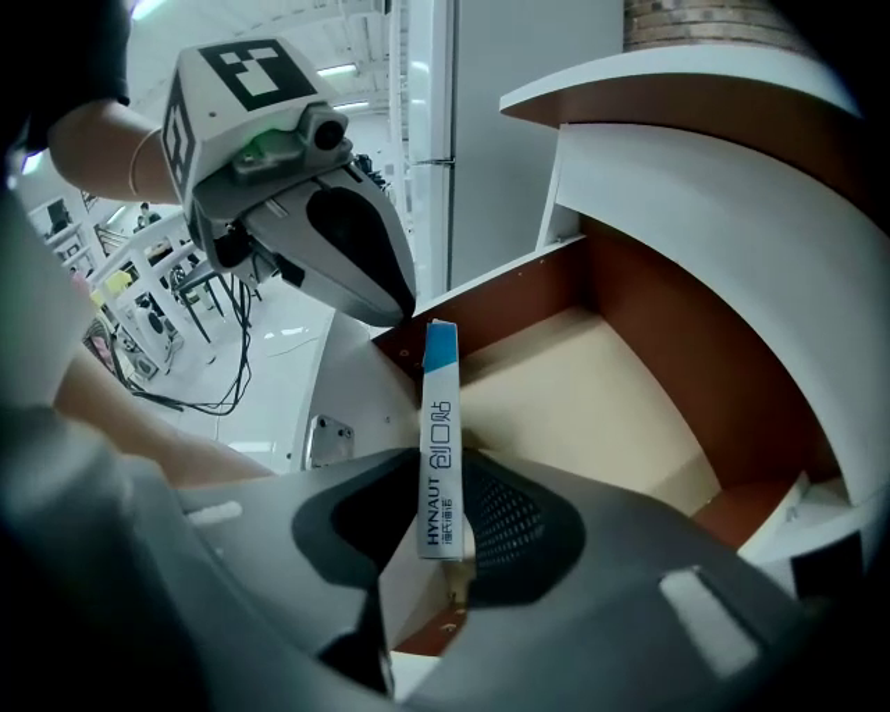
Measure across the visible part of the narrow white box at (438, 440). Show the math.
Real size ≈ 2.1 cm
Edges: (420, 440), (460, 440)
Apparent size = 460 - 420 = 40 px
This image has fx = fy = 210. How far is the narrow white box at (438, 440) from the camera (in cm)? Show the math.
Distance = focal length · real size / apparent size = 210 · 2.1 / 40 = 11.0 cm
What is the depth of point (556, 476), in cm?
6.4
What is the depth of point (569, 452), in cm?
17.4
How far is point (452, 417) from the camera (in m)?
0.112
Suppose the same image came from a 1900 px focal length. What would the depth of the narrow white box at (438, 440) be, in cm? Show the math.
Distance = focal length · real size / apparent size = 1900 · 2.1 / 40 = 99.8 cm
